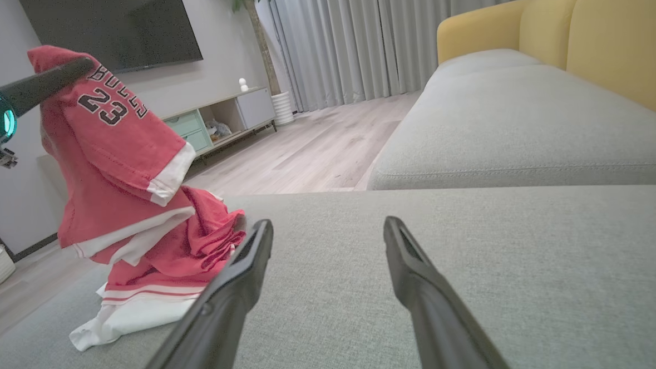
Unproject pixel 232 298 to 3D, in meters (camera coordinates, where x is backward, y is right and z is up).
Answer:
(-0.072, -0.026, -0.031)

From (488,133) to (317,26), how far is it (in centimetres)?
358.9

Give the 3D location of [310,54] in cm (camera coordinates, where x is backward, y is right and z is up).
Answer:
(-375.2, -22.8, 170.0)

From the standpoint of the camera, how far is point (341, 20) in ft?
11.285

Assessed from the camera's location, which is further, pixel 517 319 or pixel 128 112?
pixel 128 112

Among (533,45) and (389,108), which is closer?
(533,45)

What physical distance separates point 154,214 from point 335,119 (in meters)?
2.860

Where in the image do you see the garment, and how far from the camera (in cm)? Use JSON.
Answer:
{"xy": [123, 177], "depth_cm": 25.3}

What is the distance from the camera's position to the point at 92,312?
29.9 cm

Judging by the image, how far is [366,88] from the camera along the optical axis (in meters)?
3.661

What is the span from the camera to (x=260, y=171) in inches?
77.37

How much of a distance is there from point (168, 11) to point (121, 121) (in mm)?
2774

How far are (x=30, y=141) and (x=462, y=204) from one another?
2386 mm

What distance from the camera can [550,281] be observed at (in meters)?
0.188

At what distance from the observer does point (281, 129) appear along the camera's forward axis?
322.5cm

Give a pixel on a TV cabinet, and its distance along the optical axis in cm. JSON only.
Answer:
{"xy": [218, 121], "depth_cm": 284.0}

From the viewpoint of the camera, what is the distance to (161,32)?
230.7cm

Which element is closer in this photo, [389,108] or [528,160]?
[528,160]

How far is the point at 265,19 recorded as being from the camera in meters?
3.617
